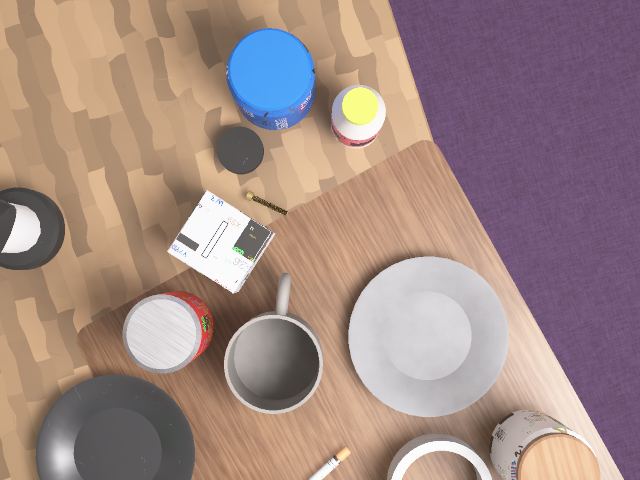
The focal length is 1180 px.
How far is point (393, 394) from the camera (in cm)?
108.9
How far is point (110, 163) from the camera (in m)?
1.108
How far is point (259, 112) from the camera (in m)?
1.002
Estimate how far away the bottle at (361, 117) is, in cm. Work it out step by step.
Actual size ≈ 4.5 cm
Edge pixels: (331, 117), (384, 117)
Apparent size = 384 − 331 = 53 px
Depth = focal length × actual size / apparent size = 1180 × 4.5 / 53 = 100.2 cm
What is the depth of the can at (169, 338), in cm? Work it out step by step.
Actual size ≈ 6.5 cm
Edge pixels: (160, 294), (176, 370)
Apparent size = √((176 − 160)² + (370 − 294)²) = 78 px
Depth = focal length × actual size / apparent size = 1180 × 6.5 / 78 = 98.3 cm
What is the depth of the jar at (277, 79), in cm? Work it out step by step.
Actual size ≈ 7.4 cm
Edge pixels: (226, 79), (314, 79)
Apparent size = 314 − 226 = 88 px
Depth = focal length × actual size / apparent size = 1180 × 7.4 / 88 = 99.2 cm
